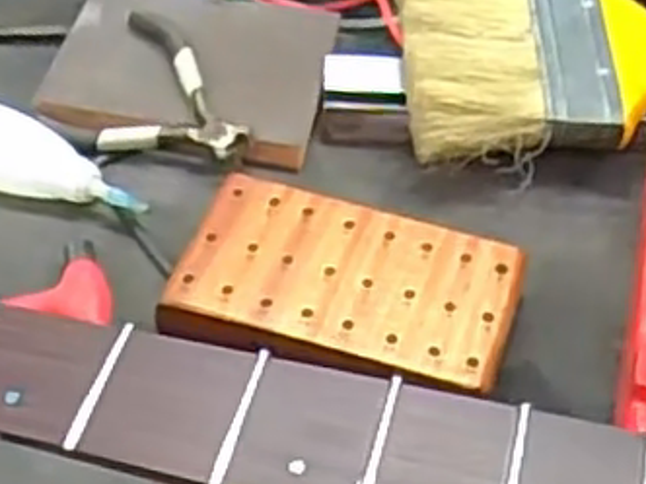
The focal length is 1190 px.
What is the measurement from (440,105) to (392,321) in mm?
106

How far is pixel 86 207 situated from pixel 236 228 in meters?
0.074

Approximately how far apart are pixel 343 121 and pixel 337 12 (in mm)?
70

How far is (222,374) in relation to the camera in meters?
0.330

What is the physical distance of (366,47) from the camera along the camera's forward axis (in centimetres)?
57.5

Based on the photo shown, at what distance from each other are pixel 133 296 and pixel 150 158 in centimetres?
8.3

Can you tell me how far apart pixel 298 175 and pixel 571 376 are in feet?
0.468

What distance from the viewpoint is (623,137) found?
1.616ft

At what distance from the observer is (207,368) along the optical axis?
1.087ft

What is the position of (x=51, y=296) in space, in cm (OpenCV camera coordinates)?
(-10.0, 2.0, 43.6)

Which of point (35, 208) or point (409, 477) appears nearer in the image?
point (409, 477)

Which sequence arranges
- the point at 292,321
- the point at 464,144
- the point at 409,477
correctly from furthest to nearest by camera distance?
1. the point at 464,144
2. the point at 292,321
3. the point at 409,477

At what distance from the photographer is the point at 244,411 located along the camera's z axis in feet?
1.059

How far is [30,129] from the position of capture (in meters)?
0.490

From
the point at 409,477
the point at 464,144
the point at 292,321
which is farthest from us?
the point at 464,144

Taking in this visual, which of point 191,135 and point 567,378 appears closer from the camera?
point 567,378

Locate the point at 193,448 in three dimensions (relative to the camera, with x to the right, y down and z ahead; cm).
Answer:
(-3.4, 5.4, 31.3)

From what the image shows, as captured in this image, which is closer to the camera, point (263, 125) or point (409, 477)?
point (409, 477)

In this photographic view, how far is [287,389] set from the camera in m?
0.329

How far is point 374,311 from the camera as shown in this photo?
0.425m

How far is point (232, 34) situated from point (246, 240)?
133 millimetres

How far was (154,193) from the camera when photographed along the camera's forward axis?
48.9 centimetres

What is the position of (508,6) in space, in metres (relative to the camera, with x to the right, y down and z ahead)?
(0.081, -0.103, 0.518)
